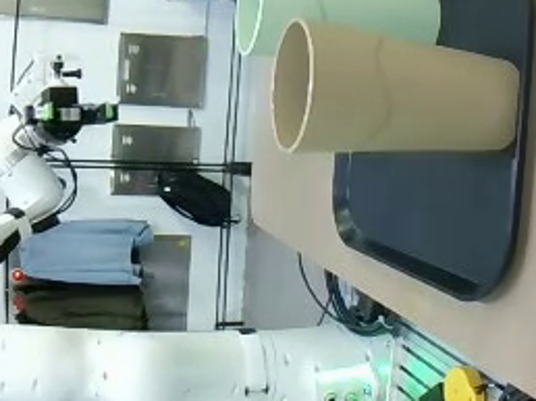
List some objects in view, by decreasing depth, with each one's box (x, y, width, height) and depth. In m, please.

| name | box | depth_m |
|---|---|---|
| black bag | [158, 170, 81, 59] | 4.183 |
| blue folded cloth | [21, 220, 131, 65] | 3.985 |
| beige cup | [270, 21, 249, 131] | 0.435 |

